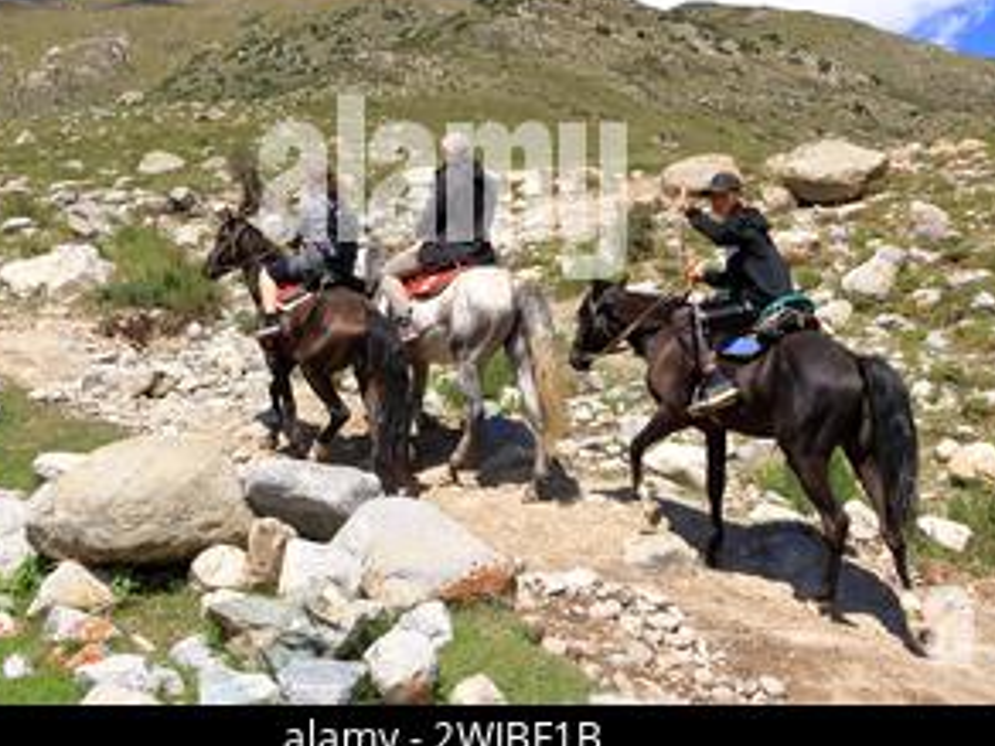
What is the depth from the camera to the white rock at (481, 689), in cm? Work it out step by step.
Edges: (447, 698), (506, 697)
True span across the line of sight ~ 33.1 cm
Span in pixels = sqrt((506 - 447)**2 + (698 - 697)**2) = 59 px
Focal length ~ 1160 px
Depth = focal length * true span / span in pixels = 1160 * 33.1 / 59 = 650.8 cm
